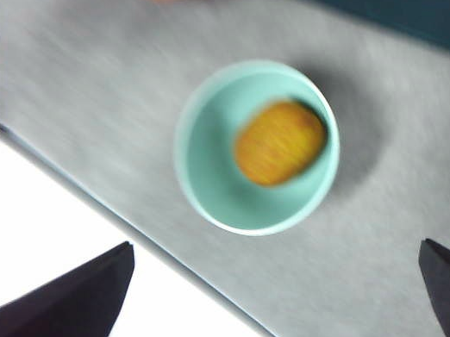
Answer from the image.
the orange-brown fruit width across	6.8 cm
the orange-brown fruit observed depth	27.3 cm
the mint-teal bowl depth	30.5 cm
